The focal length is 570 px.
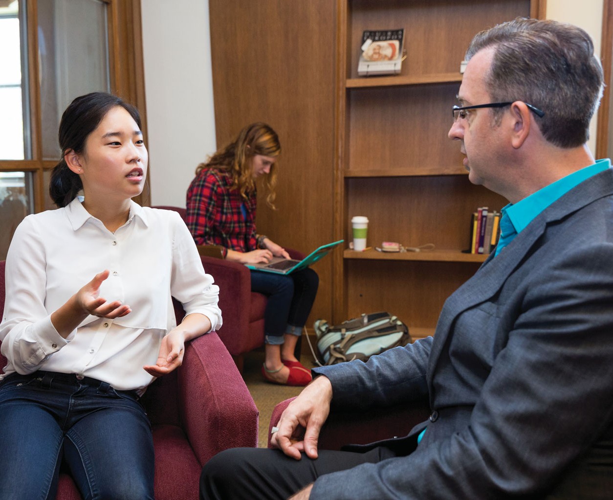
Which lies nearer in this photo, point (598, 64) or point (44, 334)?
point (598, 64)

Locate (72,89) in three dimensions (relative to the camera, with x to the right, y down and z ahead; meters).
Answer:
(-1.24, -0.85, 3.01)

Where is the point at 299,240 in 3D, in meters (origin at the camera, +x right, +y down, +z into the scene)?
(-0.04, -0.06, 3.56)

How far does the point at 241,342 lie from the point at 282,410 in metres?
1.55

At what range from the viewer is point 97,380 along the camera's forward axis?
4.42 ft

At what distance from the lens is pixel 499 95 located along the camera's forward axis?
1011 mm

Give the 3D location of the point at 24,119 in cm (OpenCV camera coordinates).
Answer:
(-135, -63, 272)

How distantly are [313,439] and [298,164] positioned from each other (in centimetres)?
253

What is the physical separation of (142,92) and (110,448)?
114 inches

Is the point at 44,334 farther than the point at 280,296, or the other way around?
the point at 280,296

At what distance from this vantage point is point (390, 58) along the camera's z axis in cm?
330

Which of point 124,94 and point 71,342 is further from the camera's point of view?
point 124,94

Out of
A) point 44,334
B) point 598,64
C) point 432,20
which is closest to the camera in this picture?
point 598,64

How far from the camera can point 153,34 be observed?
3.62 meters

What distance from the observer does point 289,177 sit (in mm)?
3518

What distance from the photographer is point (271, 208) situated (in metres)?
3.57

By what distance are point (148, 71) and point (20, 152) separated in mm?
1234

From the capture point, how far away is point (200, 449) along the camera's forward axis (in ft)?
4.22

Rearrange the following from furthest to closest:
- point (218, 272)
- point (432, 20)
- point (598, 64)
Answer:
point (432, 20) → point (218, 272) → point (598, 64)

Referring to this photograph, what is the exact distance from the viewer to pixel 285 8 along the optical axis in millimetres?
3375

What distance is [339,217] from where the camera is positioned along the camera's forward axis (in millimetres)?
3420

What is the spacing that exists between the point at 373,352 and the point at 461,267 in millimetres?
903

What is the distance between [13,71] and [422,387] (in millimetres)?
2449
